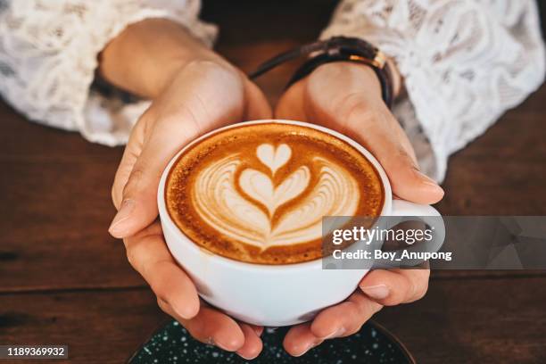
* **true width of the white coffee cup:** 11.6 centimeters.
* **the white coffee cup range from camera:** 35.2 centimeters.
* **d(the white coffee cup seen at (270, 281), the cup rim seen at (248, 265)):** 1.2 centimeters.
